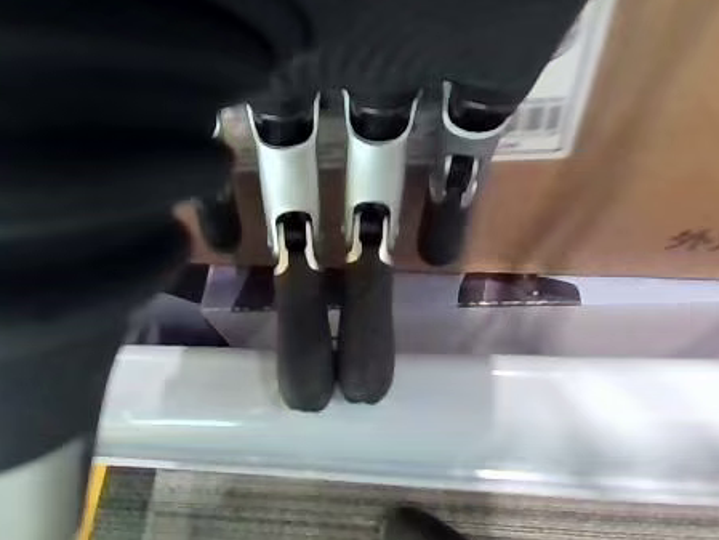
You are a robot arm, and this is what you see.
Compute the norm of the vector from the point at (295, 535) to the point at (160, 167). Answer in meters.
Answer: 0.656 m
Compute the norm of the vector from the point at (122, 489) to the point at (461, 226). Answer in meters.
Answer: 0.701 m
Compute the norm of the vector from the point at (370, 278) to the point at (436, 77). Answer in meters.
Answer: 0.048 m
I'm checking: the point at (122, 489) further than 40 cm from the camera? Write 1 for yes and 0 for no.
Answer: 1
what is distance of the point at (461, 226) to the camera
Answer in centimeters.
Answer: 13.0 cm
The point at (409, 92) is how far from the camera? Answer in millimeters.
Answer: 89 mm
